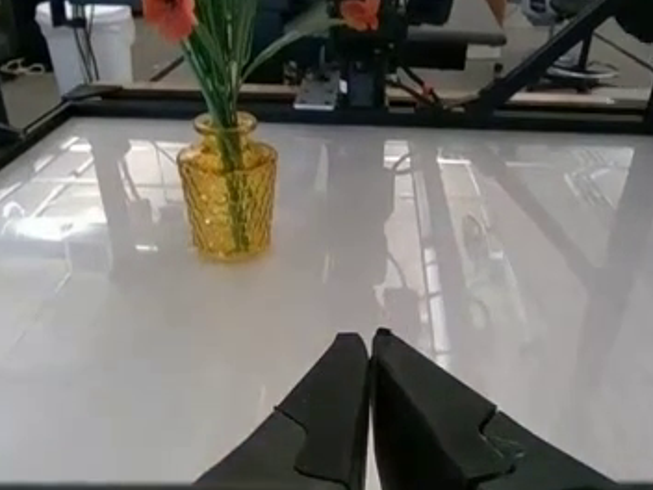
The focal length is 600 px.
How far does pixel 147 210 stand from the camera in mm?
528

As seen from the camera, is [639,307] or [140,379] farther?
[639,307]

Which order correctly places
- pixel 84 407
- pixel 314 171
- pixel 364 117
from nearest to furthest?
pixel 84 407 < pixel 314 171 < pixel 364 117

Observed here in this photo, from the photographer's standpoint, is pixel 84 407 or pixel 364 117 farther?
pixel 364 117

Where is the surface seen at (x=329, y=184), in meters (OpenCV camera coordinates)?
(0.002, -0.058, 0.584)

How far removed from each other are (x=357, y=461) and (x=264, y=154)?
396 mm

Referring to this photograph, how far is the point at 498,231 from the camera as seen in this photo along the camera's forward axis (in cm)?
50.7

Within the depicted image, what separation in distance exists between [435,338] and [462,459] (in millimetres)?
326

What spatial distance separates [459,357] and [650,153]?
45.3 centimetres

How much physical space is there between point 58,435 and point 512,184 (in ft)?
1.50

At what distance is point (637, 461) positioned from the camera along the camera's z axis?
0.30 meters

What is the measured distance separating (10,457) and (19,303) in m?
0.14

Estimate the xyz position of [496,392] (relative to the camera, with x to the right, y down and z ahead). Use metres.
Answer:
(0.096, 0.084, 0.340)

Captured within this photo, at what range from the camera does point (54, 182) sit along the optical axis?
1.890 feet

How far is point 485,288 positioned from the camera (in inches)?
17.02

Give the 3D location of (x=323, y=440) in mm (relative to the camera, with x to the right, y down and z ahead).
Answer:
(0, 22, 66)

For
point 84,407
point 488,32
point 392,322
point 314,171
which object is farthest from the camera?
point 488,32

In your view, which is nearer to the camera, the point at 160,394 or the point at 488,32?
the point at 160,394

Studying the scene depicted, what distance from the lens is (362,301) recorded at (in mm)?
415

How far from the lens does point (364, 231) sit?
50.2cm

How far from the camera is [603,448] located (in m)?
0.30

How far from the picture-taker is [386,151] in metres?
0.66

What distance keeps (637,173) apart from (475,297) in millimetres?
313
